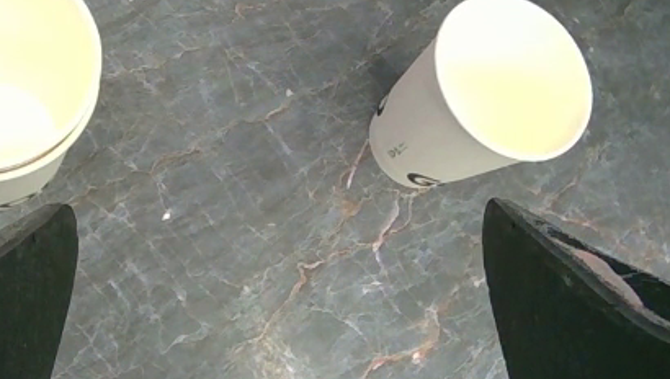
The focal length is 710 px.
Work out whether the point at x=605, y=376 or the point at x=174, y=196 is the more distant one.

point at x=174, y=196

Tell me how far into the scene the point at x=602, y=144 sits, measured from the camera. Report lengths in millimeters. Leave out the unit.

505

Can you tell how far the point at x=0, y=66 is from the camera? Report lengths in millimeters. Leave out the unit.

300

